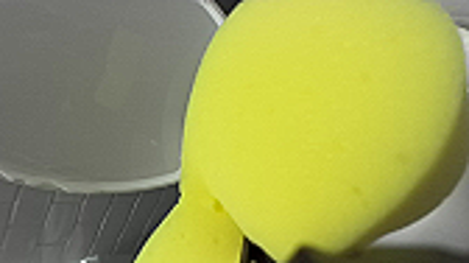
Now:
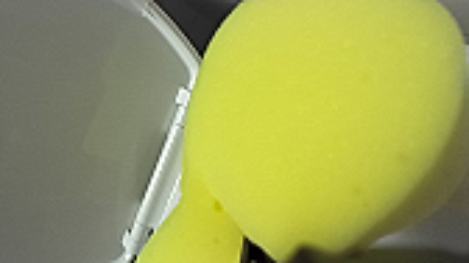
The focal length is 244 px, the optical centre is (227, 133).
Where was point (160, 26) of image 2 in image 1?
[207, 8]
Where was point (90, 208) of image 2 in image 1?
[160, 131]
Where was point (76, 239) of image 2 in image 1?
[151, 152]
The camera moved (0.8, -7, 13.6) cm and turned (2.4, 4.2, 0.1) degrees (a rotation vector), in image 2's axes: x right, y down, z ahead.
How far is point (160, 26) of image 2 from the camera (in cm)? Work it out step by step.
Match in image 1: (207, 8)
Lens distortion: small
Without the rotation = (207, 8) rotated by (-2.4, -4.2, -0.1) degrees = (189, 20)
Disparity in x = 189 - 160 = 29 px
Pixels from centre = 189 - 227 = -38 px
Depth = (focal length · move right - pixels from centre · move ahead) / disparity = (244 · 0.8 - (-38) · 13.6) / 29 = (195.2 - (-516.8)) / 29 = 712 / 29 = 24.6 cm
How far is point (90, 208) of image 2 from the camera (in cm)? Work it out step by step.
Match in image 1: (160, 131)
Lens distortion: small
Without the rotation = (160, 131) rotated by (-2.4, -4.2, -0.1) degrees = (140, 141)
Disparity in y = 141 - 208 = -67 px
Pixels from centre = 141 - 133 = 8 px
Depth = (focal length · move down - pixels from centre · move ahead) / disparity = (244 · (-7) - 8 · 13.6) / (-67) = (-1708 - 108.8) / (-67) = -1816.8 / (-67) = 27.1 cm
